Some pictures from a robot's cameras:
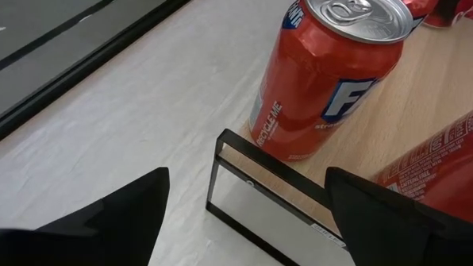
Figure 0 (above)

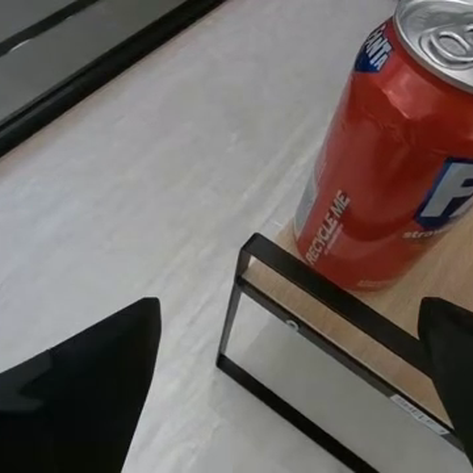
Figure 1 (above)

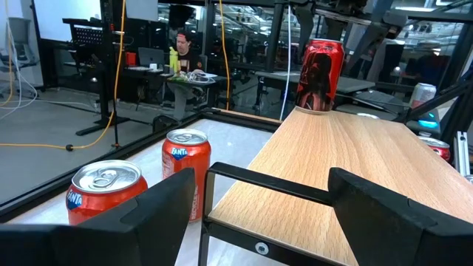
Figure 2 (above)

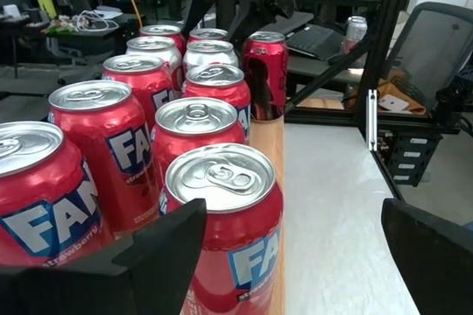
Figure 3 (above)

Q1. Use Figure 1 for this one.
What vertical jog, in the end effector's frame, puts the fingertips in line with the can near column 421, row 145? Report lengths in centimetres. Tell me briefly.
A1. Go 3.9 cm up.

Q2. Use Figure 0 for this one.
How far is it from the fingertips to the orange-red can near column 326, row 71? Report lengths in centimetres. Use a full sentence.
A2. The fingertips are 6.6 cm from the orange-red can near column 326, row 71.

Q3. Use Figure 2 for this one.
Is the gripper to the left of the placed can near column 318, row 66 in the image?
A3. Yes.

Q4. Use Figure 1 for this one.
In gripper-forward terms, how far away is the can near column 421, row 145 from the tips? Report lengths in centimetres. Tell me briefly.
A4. Something like 3.2 cm.

